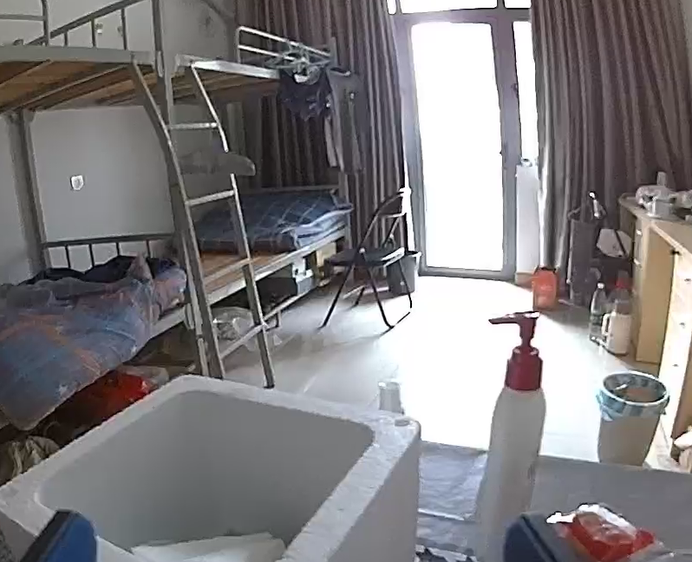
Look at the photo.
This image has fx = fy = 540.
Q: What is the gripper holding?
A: Nothing
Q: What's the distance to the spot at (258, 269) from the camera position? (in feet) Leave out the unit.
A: 9.3
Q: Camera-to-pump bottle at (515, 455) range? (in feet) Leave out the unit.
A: 1.1
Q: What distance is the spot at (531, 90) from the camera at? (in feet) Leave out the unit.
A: 11.6
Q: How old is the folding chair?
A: The photo can't show how old the chair is.
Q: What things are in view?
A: A white foam box, a pump bottle with a red top, metal bunk beds with bedding, a ladder, a folding chair, a lined bin, curtains, a glass door and a wooden desk are in view.
